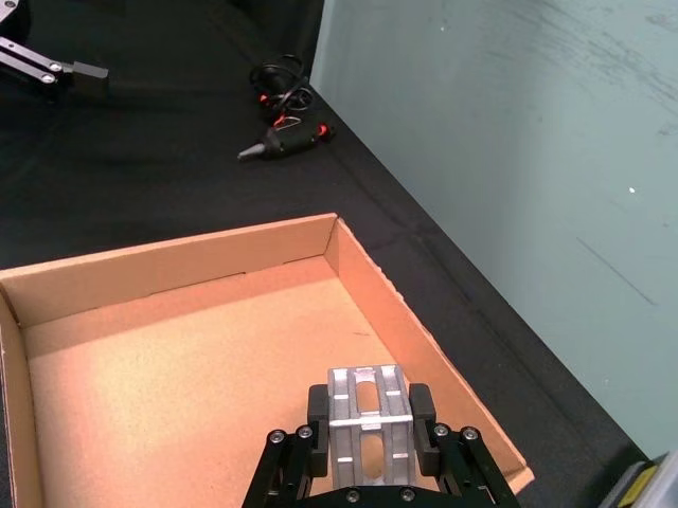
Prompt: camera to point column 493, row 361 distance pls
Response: About 12.0 inches

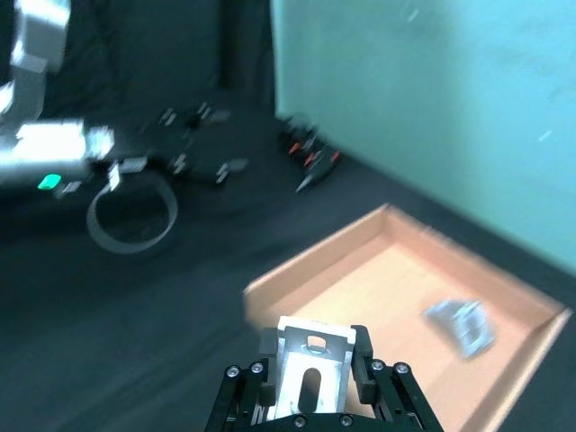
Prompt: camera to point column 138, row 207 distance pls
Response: About 18.0 inches

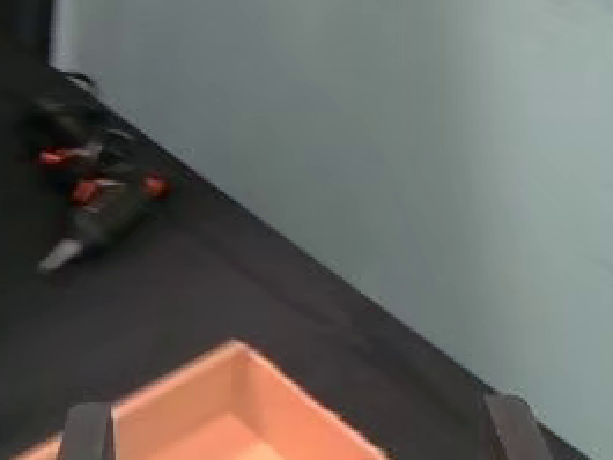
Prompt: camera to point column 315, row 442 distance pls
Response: About 16.8 inches

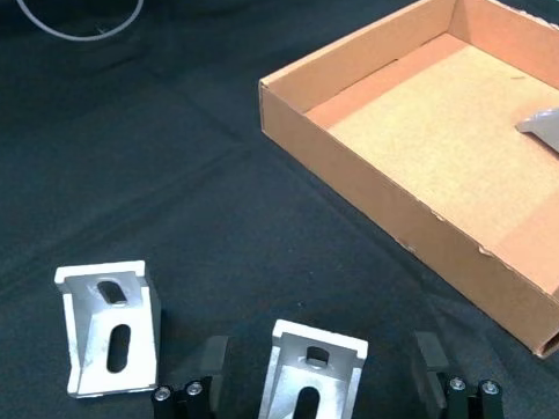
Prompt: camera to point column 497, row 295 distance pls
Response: About 8.1 inches

